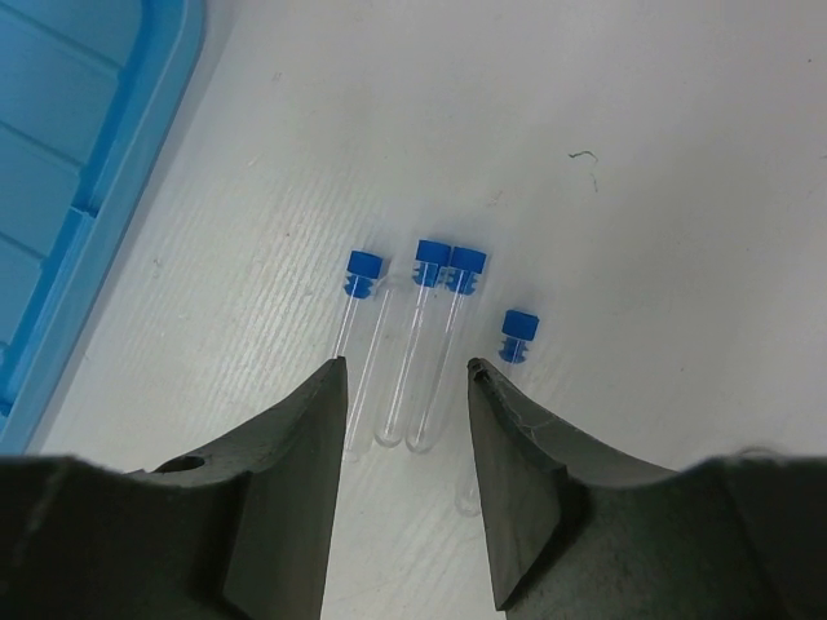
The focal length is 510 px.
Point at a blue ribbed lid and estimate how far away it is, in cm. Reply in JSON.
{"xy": [467, 258], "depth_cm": 18.9}
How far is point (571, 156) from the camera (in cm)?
19.3
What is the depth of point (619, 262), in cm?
19.5
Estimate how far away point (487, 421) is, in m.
0.110
